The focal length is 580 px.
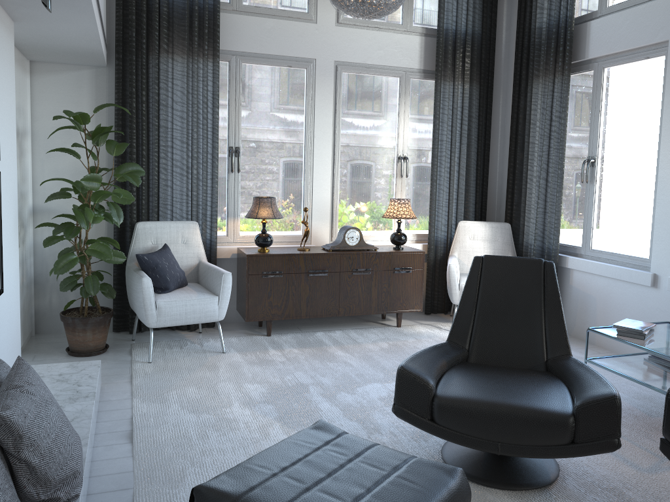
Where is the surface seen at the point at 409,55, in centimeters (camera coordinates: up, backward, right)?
(144, -484, 63)

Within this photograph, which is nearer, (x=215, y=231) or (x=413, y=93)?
(x=215, y=231)

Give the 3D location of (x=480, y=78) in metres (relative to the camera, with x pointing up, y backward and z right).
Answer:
(1.27, -4.95, 1.24)

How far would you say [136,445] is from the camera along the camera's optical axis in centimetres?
248

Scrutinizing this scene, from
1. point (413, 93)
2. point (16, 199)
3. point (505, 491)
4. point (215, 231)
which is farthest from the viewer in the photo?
point (413, 93)

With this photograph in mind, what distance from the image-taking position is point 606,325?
4117 mm

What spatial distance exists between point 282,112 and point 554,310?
2.71 m

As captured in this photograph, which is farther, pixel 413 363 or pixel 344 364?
pixel 344 364

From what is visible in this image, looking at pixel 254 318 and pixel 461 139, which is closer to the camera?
pixel 254 318

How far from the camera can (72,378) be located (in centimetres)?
284

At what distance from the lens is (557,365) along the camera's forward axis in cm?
249

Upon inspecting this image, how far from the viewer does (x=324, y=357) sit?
3.73 m

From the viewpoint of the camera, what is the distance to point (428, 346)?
4.07 metres

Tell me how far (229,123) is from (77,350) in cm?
192

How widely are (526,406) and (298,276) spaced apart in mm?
2297

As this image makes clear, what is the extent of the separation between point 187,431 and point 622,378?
256 centimetres

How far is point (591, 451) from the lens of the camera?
80.5 inches

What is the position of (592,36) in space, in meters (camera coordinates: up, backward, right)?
(1.39, -4.23, 1.88)

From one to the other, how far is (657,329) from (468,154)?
2273 mm

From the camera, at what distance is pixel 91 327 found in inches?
142

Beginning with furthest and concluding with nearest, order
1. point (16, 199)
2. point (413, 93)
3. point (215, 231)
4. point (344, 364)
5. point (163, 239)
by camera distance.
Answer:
1. point (413, 93)
2. point (215, 231)
3. point (163, 239)
4. point (344, 364)
5. point (16, 199)

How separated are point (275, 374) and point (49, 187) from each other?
2.10m

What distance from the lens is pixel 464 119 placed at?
4.92 meters
